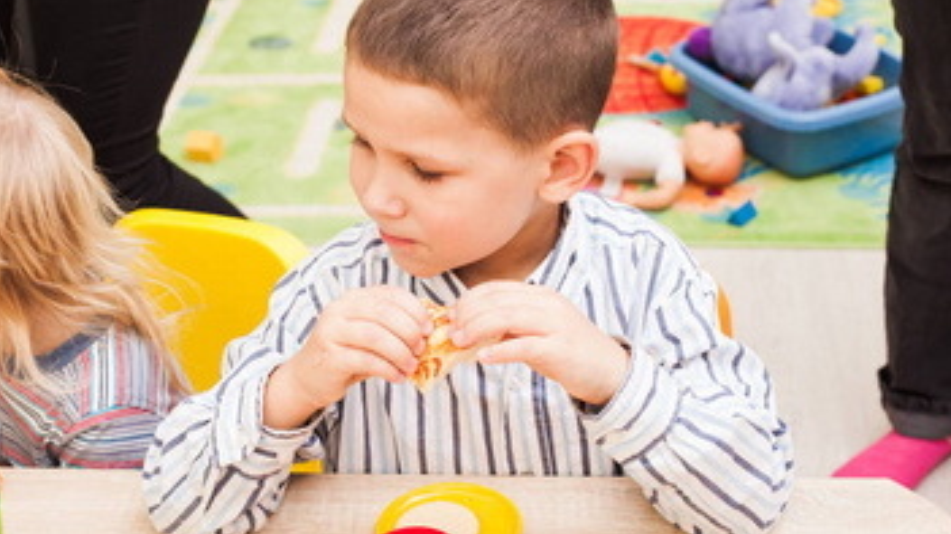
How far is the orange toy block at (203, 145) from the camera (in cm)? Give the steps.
Edge pixels: (184, 147), (223, 147)
Physical size: about 8.1 cm
Size in the image = 223 - 184 = 39 px
Focal length: about 1360 px
Depth = focal length * physical size / size in the image = 1360 * 8.1 / 39 = 282.5 cm
